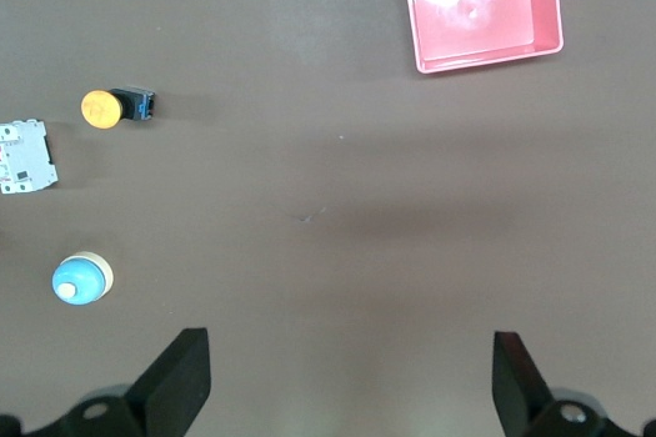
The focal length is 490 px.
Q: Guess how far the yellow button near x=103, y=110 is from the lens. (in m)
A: Approximately 0.481 meters.
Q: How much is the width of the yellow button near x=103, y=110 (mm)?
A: Roughly 40 millimeters.
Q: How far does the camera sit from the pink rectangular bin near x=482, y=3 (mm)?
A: It's 528 millimeters away.
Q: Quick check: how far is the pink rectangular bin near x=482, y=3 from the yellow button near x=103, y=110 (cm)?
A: Estimated: 41.1 centimeters.
